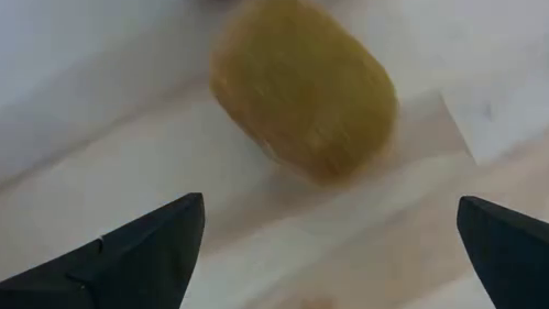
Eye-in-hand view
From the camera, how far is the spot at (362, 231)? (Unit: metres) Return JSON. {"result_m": 0.165}
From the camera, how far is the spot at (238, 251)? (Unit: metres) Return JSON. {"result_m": 0.167}
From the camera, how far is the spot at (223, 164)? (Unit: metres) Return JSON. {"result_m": 0.162}
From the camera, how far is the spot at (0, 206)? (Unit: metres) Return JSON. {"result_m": 0.166}
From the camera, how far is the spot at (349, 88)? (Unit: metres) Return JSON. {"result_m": 0.112}
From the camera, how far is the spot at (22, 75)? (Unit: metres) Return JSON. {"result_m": 0.160}
